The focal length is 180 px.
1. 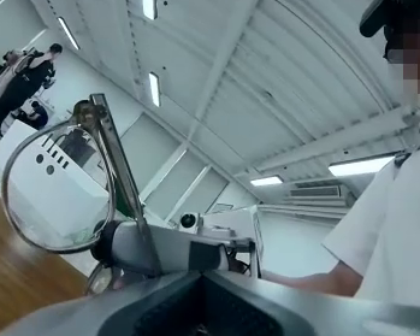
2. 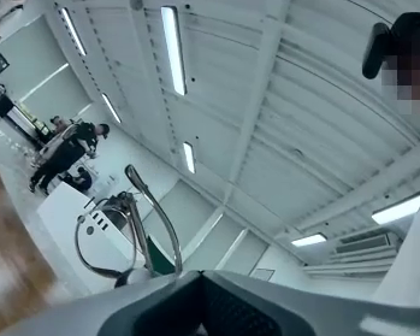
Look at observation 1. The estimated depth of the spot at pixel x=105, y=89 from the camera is 4.09 m.
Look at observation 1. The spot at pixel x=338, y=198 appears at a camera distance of 2.55 m.
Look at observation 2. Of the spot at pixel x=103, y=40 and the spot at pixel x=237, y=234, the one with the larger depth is the spot at pixel x=237, y=234.
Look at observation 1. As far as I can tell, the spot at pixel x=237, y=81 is 2.56 m from the camera.
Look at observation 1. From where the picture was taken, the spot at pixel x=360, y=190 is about 2.36 m away.
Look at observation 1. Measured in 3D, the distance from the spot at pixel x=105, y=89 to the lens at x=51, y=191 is 3.53 m.
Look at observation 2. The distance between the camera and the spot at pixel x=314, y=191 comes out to 2.78 m.
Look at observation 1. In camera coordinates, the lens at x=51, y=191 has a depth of 1.59 m.
